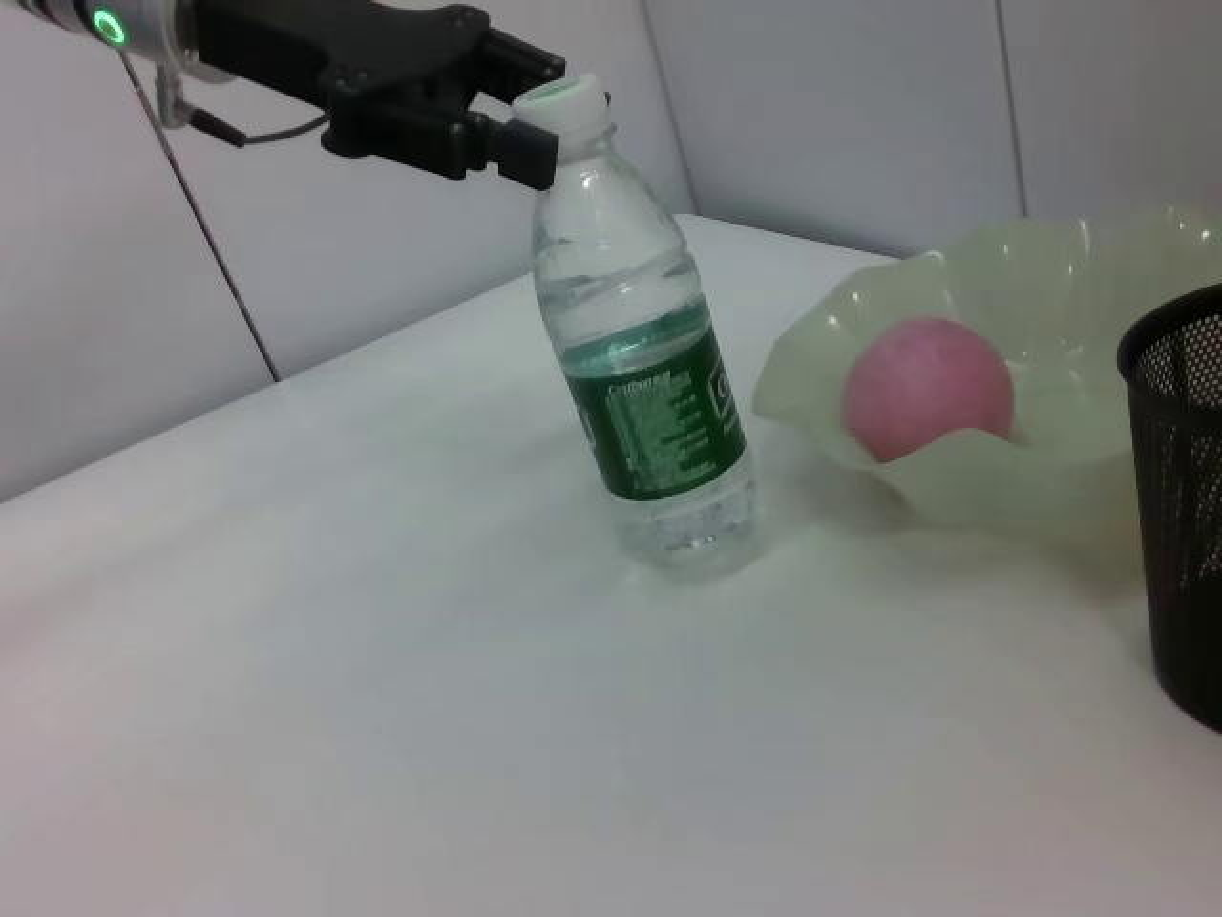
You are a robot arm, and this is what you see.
Q: If the picture were flipped upside down, would the white cap @ (569, 109) be below the bottle @ (617, 277)?
[A] yes
[B] no
A: [A] yes
Q: Rejecting the object shown lower in the frame, which of the white cap @ (569, 109) or the bottle @ (617, 277) would be chosen?
[A] the white cap
[B] the bottle
A: [A] the white cap
Q: From one position equally far from both, which of the white cap @ (569, 109) or the bottle @ (617, 277) would only fit entirely in the frame at a wider zoom?
[A] the bottle
[B] the white cap
A: [A] the bottle
